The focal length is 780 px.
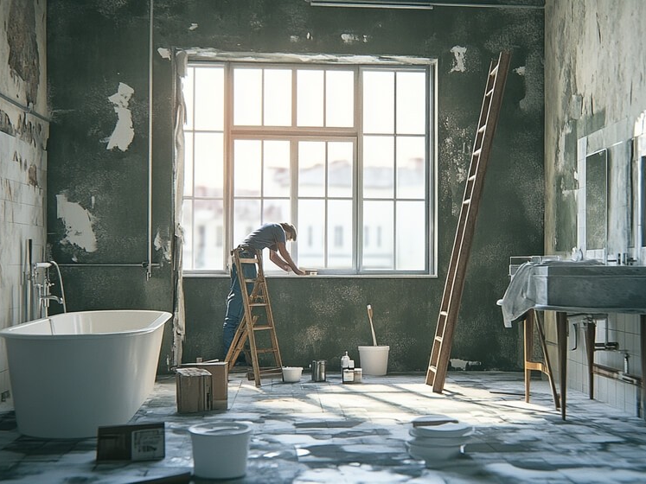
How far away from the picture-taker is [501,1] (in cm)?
742

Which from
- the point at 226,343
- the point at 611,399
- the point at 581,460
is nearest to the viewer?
the point at 581,460

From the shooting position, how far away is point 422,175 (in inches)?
302

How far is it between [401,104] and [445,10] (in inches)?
38.4

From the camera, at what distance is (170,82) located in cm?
734

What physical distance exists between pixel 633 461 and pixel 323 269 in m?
4.07

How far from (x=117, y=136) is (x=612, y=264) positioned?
176 inches

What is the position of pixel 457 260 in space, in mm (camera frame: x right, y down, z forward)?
(1148, 159, 6678)

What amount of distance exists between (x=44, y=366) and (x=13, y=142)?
8.14 feet

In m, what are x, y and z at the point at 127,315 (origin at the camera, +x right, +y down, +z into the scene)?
(-1.64, 0.61, 6.65)

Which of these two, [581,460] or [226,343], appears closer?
[581,460]

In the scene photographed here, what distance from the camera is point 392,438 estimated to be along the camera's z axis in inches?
179

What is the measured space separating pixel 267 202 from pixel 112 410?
3293 mm

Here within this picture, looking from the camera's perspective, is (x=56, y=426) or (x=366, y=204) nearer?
(x=56, y=426)

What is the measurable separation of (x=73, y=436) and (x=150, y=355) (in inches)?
36.7

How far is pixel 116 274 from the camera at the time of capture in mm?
7212

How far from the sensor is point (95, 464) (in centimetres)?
399

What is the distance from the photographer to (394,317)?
7469 mm

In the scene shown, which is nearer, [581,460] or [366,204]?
[581,460]

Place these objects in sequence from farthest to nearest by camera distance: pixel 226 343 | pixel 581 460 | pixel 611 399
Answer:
pixel 226 343 > pixel 611 399 > pixel 581 460

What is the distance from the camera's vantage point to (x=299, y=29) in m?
7.40

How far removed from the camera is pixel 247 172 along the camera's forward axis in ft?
25.0

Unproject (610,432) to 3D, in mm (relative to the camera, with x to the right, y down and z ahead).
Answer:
(1740, 1156, 4695)
